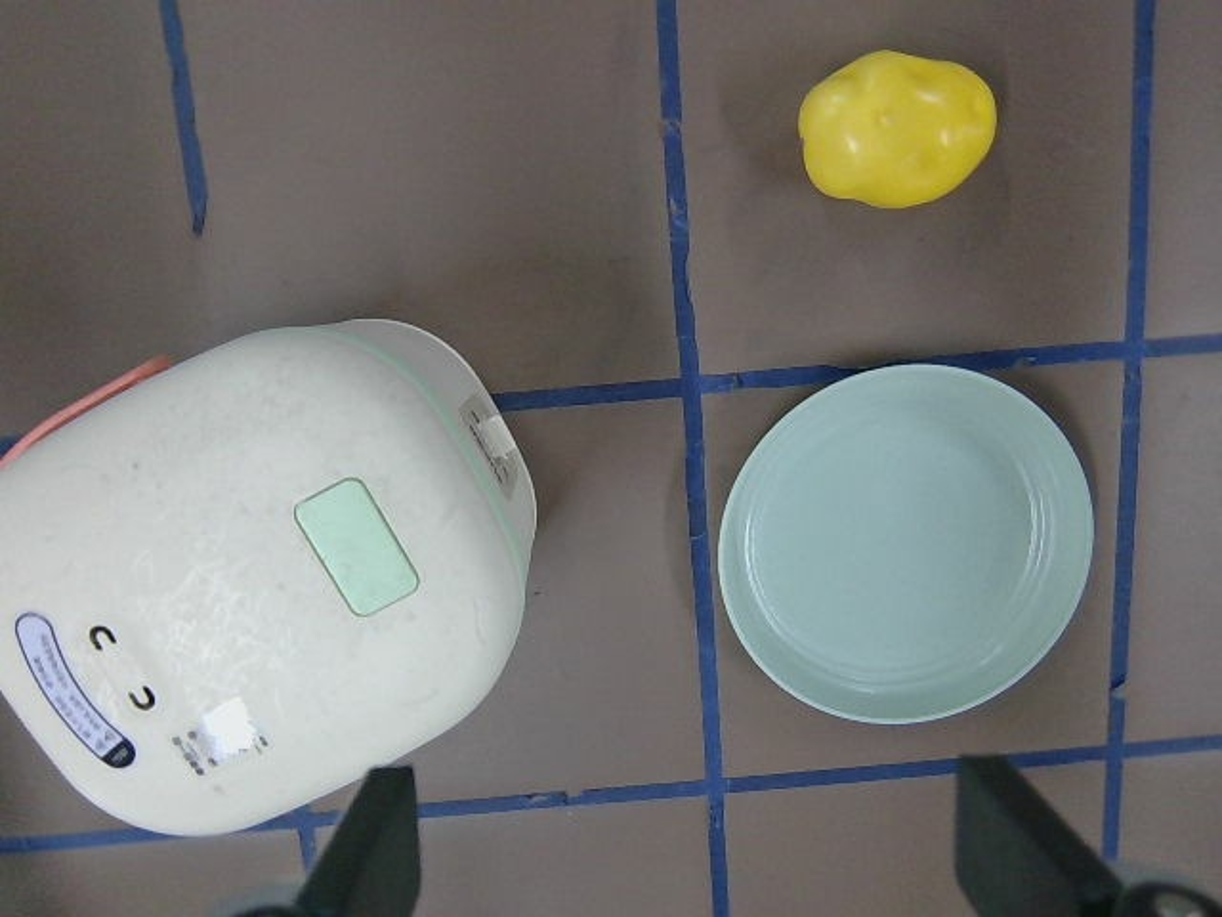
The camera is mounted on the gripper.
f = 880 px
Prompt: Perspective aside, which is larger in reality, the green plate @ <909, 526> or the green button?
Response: green plate

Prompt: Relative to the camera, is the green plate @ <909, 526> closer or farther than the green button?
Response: farther

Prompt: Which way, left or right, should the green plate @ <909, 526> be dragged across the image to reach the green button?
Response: left

